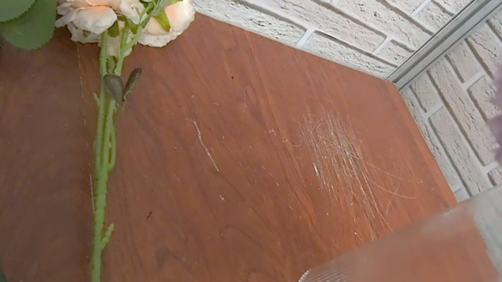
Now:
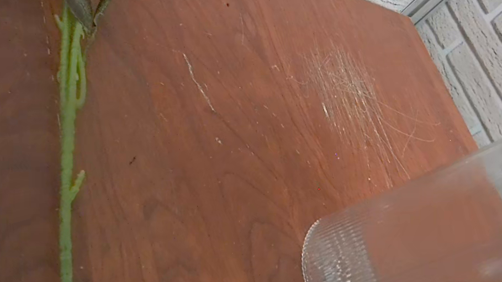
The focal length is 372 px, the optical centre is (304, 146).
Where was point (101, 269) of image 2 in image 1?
out of view
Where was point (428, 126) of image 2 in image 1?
[411, 184]
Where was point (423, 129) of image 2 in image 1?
[407, 187]
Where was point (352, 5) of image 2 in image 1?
[341, 74]
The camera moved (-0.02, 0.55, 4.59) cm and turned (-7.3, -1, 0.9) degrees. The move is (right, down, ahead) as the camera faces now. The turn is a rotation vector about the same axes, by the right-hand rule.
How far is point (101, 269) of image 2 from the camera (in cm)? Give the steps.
Match in image 1: out of view, so can't triangulate
Estimated depth ≈ 20.0 cm
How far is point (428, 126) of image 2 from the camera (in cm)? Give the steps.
Match in image 1: (411, 184)
Lens distortion: small
Corrected for the turn = (411, 184) rotated by (7.3, 1, -0.9) degrees = (418, 135)
Shift in x = 418 − 428 = -10 px
Pixels from centre = 418 − 304 = 114 px
Depth = (focal length × move right − pixels from centre × move ahead) / shift = (372 × (-0.02) − 114 × 4.59) / (-10) = (-7.44 − 523.26) / (-10) = -530.7 / (-10) = 53.1 cm
